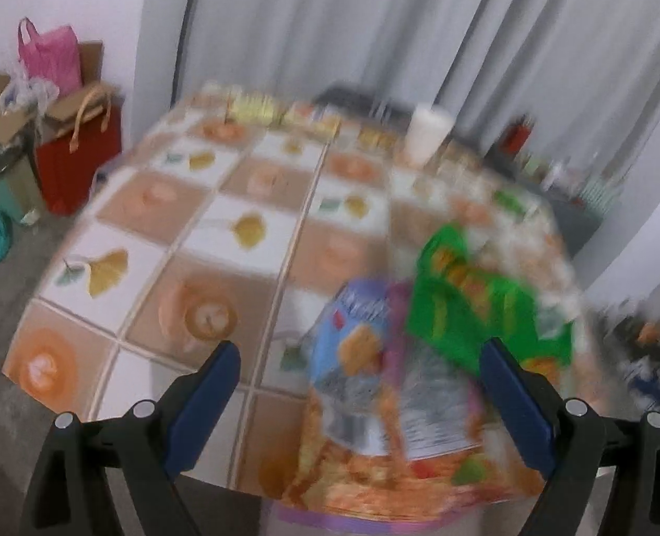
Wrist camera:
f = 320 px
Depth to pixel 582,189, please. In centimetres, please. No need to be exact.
Pixel 582,189 sits about 101 centimetres away.
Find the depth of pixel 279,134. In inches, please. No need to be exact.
Close to 18 inches.
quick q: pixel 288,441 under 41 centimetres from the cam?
Yes
